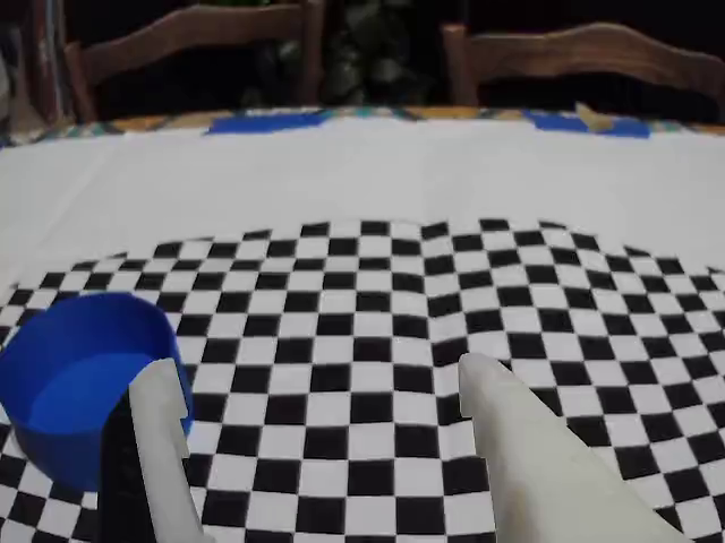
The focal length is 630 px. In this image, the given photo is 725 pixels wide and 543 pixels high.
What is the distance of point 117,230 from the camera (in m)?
0.42

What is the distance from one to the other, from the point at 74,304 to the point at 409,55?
857mm

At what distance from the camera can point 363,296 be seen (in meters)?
0.35

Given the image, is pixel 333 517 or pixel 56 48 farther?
pixel 56 48

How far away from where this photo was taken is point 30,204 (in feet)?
1.50

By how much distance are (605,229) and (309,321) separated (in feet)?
0.72

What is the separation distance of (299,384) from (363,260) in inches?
4.42

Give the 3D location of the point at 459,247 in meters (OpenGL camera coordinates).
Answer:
(0.033, 0.013, -0.398)

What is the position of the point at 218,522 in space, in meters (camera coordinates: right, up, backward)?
(-0.078, -0.105, -0.225)

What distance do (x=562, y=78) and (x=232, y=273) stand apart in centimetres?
49.1

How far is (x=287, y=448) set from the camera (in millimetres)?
263

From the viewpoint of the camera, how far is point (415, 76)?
103.9 cm

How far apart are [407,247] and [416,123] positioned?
215 mm

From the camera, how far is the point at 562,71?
2.177ft

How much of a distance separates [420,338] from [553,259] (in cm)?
10.9

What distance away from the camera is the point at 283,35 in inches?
31.25

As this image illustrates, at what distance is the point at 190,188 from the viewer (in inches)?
18.64

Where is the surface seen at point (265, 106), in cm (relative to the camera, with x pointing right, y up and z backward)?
(-24.0, 27.2, -100.2)

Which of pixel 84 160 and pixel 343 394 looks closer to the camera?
pixel 343 394

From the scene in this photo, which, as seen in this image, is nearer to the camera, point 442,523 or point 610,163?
point 442,523

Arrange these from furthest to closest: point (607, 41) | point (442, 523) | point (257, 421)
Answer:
point (607, 41) > point (257, 421) > point (442, 523)

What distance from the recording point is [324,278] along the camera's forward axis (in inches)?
14.49

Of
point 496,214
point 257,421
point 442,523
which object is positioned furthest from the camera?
point 496,214
